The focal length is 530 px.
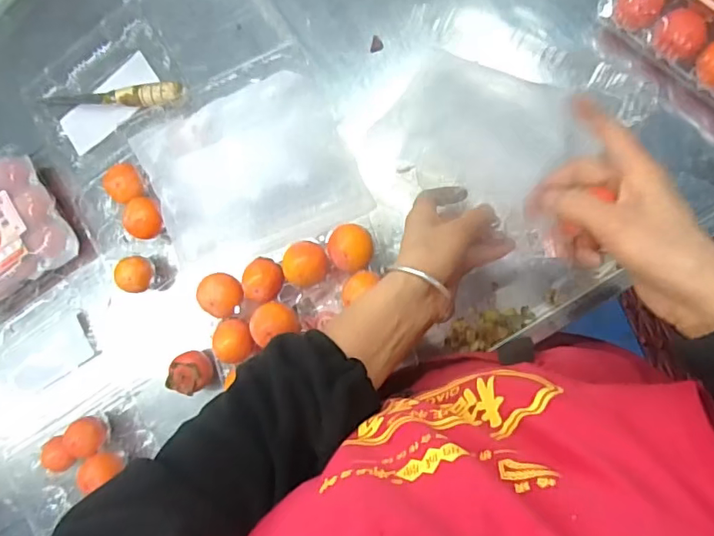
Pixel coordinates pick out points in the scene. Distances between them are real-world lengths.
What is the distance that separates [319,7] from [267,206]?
0.26 meters

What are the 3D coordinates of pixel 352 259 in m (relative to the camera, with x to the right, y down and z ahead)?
(-0.004, -0.008, 0.483)

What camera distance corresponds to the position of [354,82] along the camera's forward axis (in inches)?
22.94

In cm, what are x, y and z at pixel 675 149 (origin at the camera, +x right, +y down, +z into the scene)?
(30.8, -11.5, 52.2)

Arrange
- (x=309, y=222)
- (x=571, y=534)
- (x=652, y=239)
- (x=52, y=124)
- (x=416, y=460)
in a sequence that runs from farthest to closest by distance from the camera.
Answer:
(x=52, y=124) → (x=309, y=222) → (x=652, y=239) → (x=416, y=460) → (x=571, y=534)

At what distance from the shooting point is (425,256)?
412 mm

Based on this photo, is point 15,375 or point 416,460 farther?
point 15,375

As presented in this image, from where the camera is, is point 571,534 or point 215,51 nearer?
point 571,534

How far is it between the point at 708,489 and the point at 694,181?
40.5cm

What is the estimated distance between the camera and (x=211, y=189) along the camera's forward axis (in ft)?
1.68

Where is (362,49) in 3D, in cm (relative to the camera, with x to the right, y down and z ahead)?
(0.5, -24.1, 58.5)

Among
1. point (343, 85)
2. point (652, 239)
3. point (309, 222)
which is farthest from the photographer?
point (343, 85)

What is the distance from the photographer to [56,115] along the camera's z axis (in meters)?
0.66

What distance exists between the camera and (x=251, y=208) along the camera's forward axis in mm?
512

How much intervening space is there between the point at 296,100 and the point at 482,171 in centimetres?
19.8

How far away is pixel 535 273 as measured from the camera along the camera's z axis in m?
0.54

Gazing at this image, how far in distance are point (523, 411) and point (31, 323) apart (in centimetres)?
61.9

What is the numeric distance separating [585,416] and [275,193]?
1.109ft

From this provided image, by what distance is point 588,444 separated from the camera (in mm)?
246

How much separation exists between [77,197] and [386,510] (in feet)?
1.96

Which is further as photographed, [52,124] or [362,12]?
[52,124]

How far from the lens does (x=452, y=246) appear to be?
42.0 cm

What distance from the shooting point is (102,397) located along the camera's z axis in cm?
63.4
